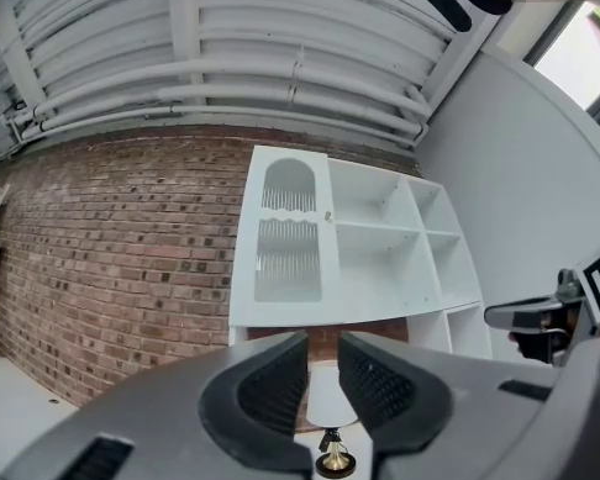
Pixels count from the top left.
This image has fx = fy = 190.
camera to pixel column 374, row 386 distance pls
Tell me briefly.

Pixel column 374, row 386 lies at roughly 7.6cm from the camera.

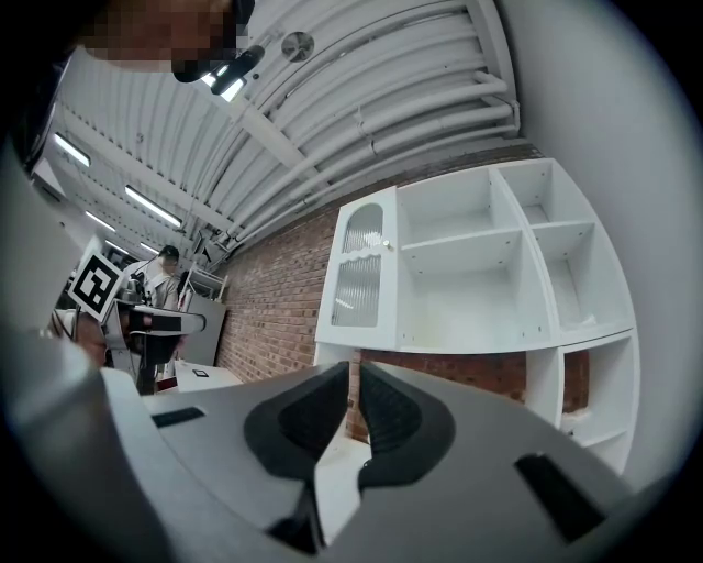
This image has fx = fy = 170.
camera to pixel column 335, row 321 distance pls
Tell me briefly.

Pixel column 335, row 321 lies at roughly 56.3cm from the camera.

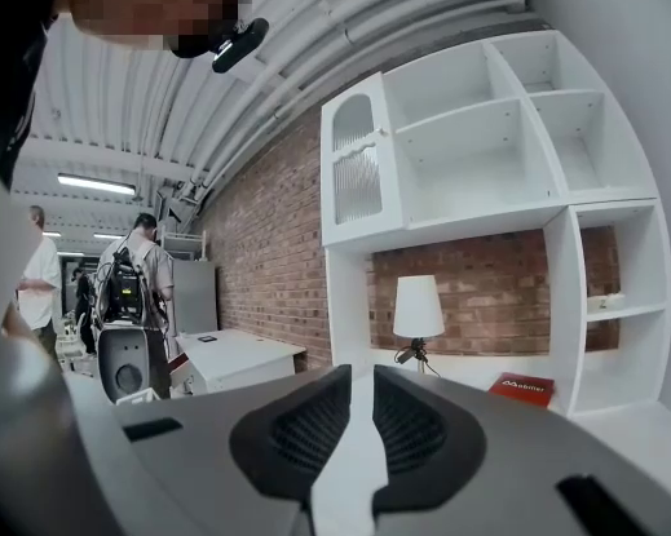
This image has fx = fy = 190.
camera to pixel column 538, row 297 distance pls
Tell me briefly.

Pixel column 538, row 297 lies at roughly 46.9cm from the camera.

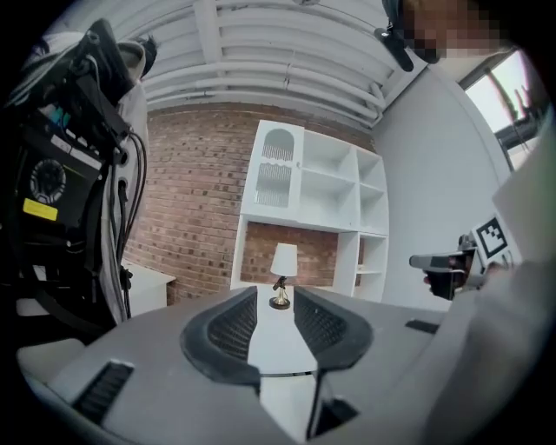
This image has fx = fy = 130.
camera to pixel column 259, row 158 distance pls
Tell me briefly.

Pixel column 259, row 158 lies at roughly 71.3cm from the camera.

